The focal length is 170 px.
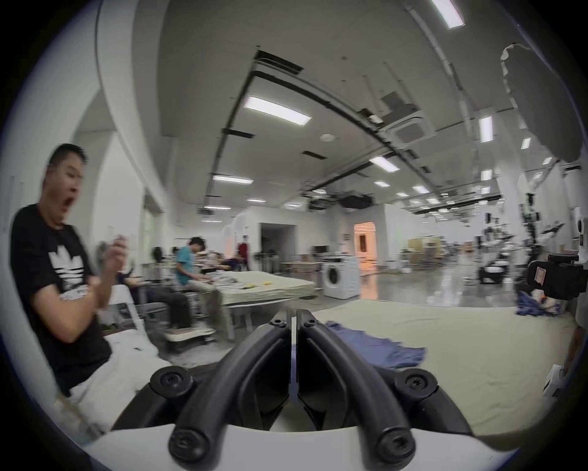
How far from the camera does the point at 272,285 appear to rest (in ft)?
6.87

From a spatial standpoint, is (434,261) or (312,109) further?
(434,261)

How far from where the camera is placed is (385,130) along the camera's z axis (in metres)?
2.82

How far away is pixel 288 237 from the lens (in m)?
8.14

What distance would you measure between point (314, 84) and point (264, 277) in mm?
3776

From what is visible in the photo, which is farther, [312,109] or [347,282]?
[312,109]

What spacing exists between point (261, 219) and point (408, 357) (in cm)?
746.4

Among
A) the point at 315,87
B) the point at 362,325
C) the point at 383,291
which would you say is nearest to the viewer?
the point at 362,325

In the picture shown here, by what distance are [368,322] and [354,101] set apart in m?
5.62

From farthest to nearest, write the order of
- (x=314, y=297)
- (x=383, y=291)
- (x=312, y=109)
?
(x=312, y=109) > (x=383, y=291) > (x=314, y=297)

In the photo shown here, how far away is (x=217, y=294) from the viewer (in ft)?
5.75

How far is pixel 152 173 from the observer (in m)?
3.08

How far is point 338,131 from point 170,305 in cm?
649.3

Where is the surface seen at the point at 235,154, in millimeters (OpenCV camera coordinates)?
(-2432, -3416, 6447)

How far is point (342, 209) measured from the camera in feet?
27.28

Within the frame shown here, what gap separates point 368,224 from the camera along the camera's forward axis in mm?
7457

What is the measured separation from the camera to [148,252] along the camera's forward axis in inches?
142.69

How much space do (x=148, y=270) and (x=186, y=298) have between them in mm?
3167

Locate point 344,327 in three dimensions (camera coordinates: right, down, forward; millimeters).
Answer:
(315, 572, 965)

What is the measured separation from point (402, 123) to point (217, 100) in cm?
458.4

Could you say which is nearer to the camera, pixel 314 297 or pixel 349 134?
pixel 314 297

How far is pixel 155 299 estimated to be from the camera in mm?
1455

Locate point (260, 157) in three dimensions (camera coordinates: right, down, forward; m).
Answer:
(-1.421, -3.331, 6.745)
